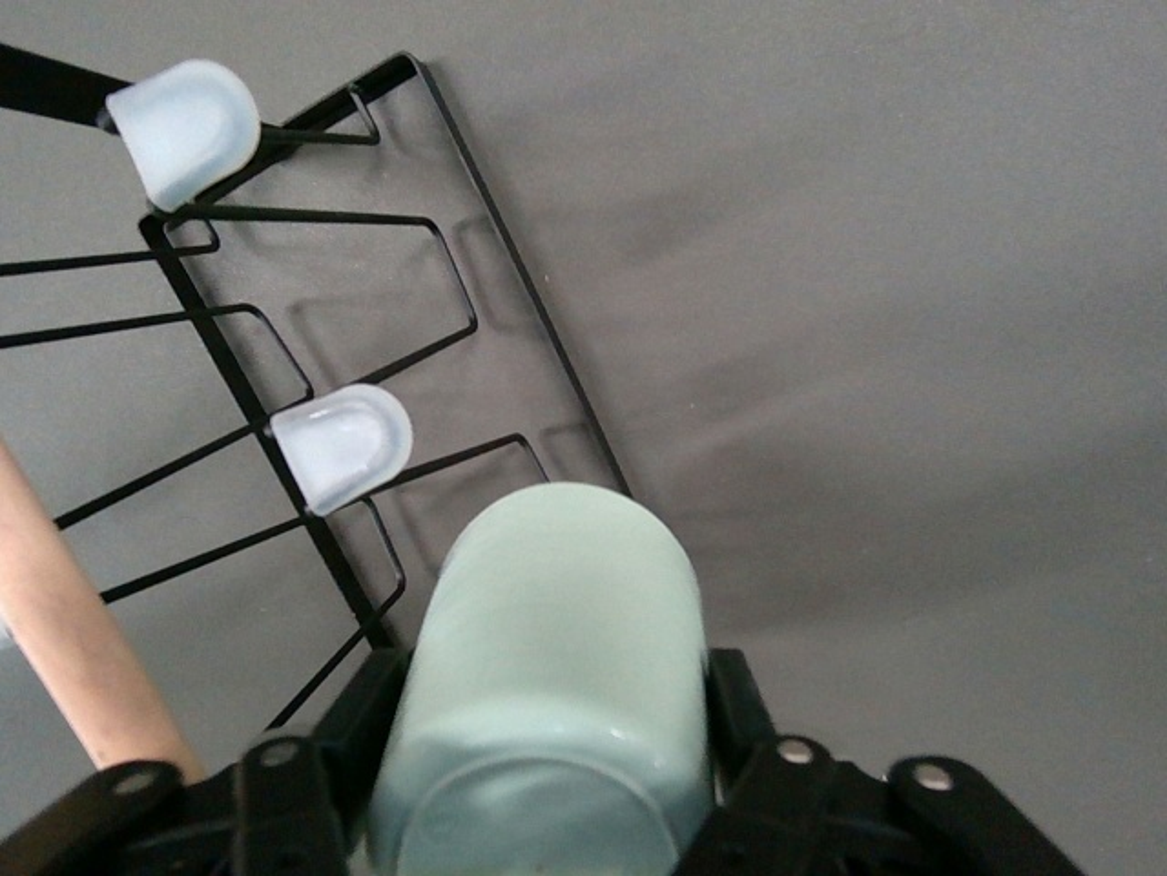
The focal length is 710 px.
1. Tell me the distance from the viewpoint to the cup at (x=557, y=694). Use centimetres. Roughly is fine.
Roughly 12 cm.
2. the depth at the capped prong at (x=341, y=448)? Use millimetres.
131 mm or so.
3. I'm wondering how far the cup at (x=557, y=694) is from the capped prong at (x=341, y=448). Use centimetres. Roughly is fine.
I'd say 6 cm.
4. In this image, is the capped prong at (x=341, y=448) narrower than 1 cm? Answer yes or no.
No
